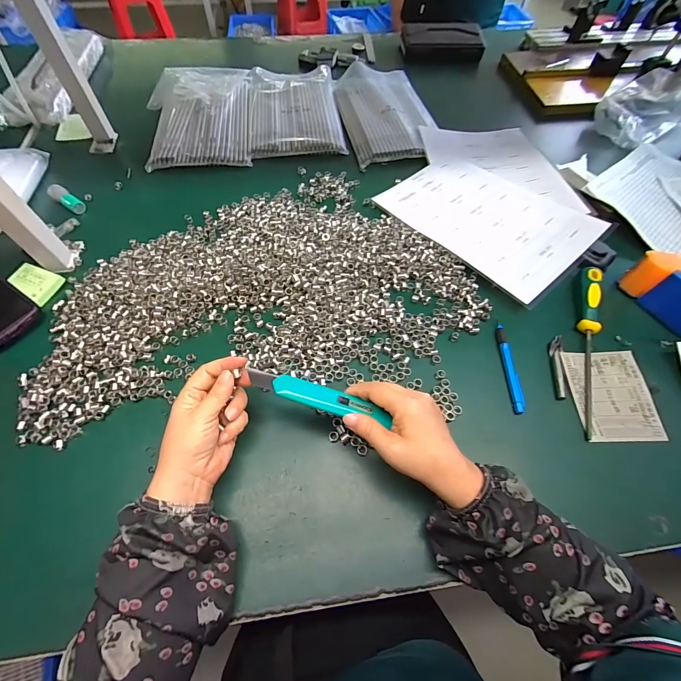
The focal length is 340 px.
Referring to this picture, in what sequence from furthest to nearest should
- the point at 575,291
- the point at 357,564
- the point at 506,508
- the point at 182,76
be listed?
1. the point at 182,76
2. the point at 575,291
3. the point at 357,564
4. the point at 506,508

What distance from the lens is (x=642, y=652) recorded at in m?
0.225

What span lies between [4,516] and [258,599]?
28.3 cm

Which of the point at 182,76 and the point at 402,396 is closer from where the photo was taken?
the point at 402,396

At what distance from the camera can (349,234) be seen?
50.7 cm

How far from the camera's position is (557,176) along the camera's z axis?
598 mm

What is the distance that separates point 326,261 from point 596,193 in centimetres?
47.1

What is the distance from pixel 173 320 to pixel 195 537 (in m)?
0.267

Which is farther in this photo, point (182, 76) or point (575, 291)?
point (182, 76)

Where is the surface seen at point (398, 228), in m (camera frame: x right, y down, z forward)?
(0.091, -0.175, 0.525)

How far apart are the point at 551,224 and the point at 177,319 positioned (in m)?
0.573

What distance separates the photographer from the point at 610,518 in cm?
35.2

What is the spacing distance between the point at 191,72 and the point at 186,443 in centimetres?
84.8

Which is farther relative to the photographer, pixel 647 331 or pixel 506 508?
pixel 647 331

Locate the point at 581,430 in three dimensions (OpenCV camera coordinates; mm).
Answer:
(274, 102, 383)

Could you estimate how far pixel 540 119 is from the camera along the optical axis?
800 millimetres

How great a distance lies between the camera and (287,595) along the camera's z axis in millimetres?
302

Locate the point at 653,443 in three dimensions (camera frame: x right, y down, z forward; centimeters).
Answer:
(35.1, 11.5, 37.8)

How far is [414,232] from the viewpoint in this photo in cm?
52.6

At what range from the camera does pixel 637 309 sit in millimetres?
478

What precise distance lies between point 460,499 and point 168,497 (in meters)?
0.240

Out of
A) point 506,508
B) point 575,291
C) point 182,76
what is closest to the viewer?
point 506,508

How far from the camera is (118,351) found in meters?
0.413
